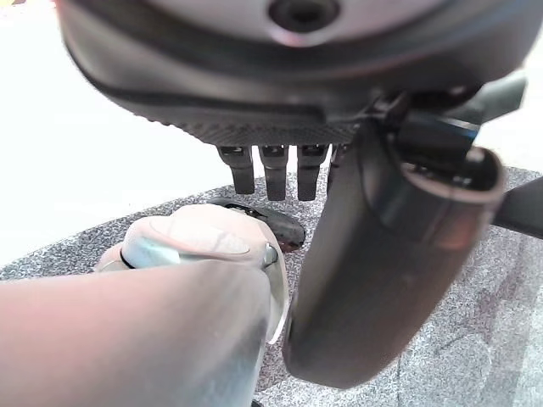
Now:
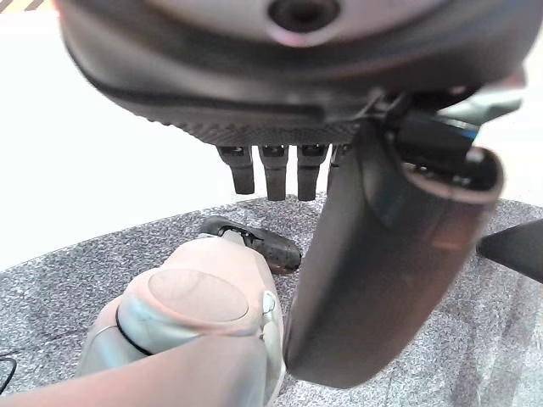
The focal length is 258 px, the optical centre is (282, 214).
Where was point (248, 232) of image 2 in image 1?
[252, 210]
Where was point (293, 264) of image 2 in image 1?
[298, 241]
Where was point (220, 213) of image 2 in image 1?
[222, 195]
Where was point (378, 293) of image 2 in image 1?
on the gripper
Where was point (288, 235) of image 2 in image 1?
[291, 212]
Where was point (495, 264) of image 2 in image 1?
[496, 230]
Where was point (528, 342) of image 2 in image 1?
[534, 306]
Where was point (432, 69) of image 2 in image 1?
on the gripper
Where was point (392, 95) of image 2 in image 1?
on the gripper
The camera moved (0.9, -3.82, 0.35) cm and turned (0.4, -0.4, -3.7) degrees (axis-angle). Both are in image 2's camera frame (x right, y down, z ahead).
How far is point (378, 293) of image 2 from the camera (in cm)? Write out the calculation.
Same point in image 1: it moves with the camera, so can't triangulate
Estimated depth ≈ 6.6 cm
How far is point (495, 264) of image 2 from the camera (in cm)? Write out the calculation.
Same point in image 1: (496, 230)
Lens distortion: small
With the camera's turn undone = (496, 230) rotated by (-0.4, 0.4, 3.7) degrees = (498, 246)
Parallax in y = 246 - 264 = -18 px
Pixels from centre = 246 - 214 = 32 px
Depth = (focal length × move down - pixels from centre × move ahead) / parallax = (258 × (-3.82) - 32 × 0.35) / (-18) = (-985.56 - 11.2) / (-18) = -996.76 / (-18) = 55.4 cm
